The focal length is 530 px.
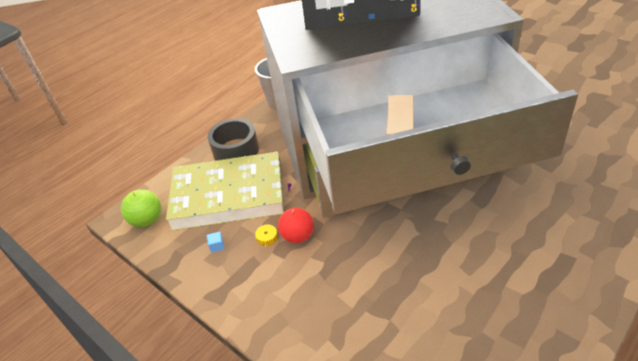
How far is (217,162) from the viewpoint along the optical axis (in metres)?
1.041

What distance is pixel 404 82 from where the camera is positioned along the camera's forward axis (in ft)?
2.996

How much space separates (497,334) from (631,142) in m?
0.513

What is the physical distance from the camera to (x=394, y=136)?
69.3cm

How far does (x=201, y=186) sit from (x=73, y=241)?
113.4cm

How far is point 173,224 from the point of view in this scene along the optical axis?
95.7 centimetres

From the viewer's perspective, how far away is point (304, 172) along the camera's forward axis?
37.10 inches

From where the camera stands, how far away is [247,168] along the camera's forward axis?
102.1cm

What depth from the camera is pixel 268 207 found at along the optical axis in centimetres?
95.2

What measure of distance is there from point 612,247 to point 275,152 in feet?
2.003

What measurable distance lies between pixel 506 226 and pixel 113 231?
696 millimetres

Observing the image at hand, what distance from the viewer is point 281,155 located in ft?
3.555

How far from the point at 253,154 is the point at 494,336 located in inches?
22.63

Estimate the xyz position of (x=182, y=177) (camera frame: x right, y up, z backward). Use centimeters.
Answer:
(-25.9, 0.6, -102.1)

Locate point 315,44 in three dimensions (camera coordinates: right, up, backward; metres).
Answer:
(-0.006, 0.216, -0.850)

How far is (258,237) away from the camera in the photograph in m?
0.914

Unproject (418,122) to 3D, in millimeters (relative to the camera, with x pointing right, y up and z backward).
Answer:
(166, 96, -883)
